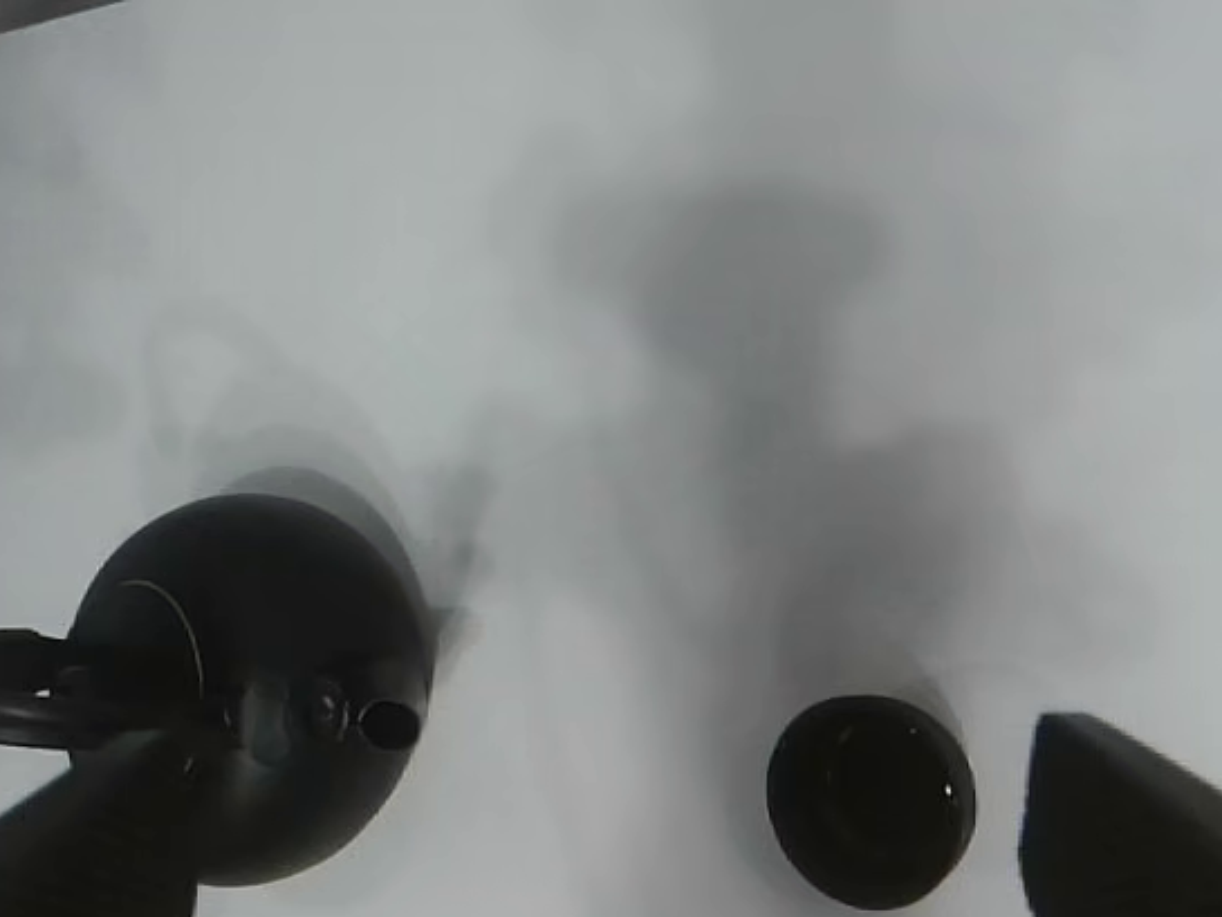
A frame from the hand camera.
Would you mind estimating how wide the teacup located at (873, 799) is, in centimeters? About 5.0 cm.
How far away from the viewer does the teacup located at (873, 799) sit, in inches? About 11.4 in.
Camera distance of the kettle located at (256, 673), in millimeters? About 318 mm.
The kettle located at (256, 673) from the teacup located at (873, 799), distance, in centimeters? About 17.1 cm.
